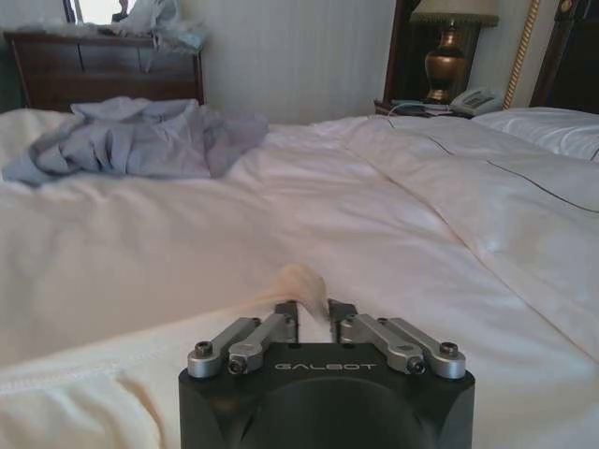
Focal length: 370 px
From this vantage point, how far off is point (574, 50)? 144.4 cm
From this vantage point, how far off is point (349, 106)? 326.2 cm
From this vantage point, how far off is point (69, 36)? 226.6 cm
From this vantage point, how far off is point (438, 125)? 112.3 cm
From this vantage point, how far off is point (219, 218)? 56.5 cm
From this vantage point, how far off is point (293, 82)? 309.5 cm
